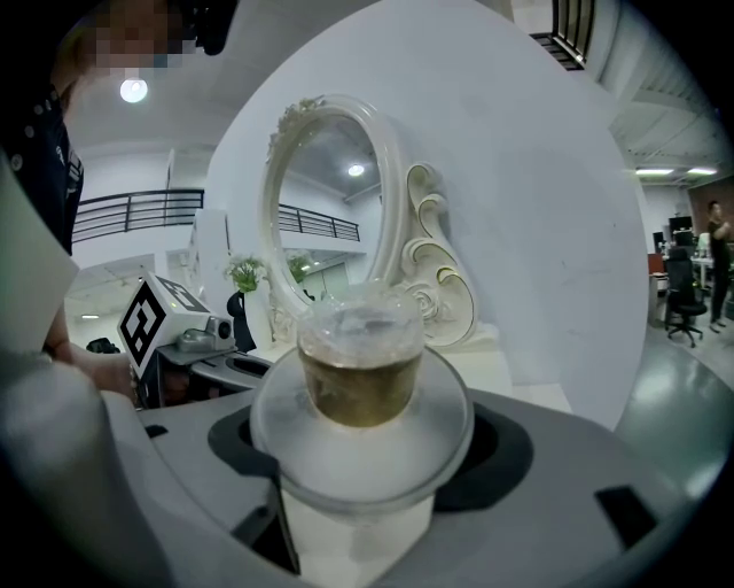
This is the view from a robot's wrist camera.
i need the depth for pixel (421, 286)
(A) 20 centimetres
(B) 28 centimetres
(B) 28 centimetres
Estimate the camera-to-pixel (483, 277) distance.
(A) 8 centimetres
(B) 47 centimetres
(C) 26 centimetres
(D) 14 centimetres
(C) 26 centimetres
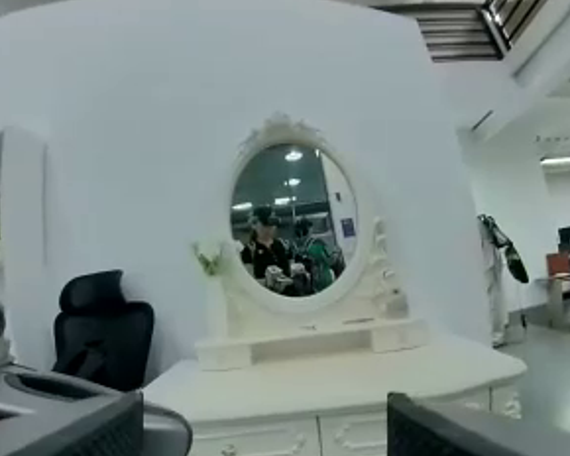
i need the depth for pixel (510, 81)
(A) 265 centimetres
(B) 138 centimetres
(A) 265 centimetres
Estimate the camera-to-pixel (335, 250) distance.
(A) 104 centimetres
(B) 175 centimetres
(A) 104 centimetres
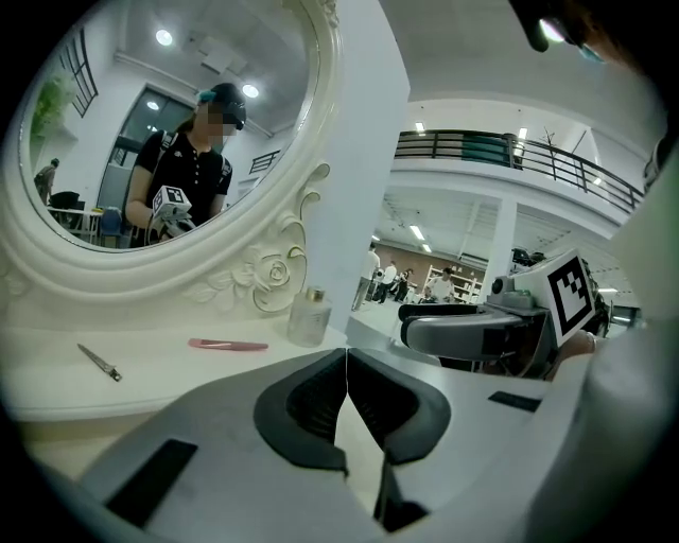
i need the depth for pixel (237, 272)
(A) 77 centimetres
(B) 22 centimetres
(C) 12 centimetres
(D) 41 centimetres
(B) 22 centimetres
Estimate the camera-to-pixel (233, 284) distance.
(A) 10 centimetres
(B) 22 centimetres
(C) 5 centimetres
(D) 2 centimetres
(B) 22 centimetres
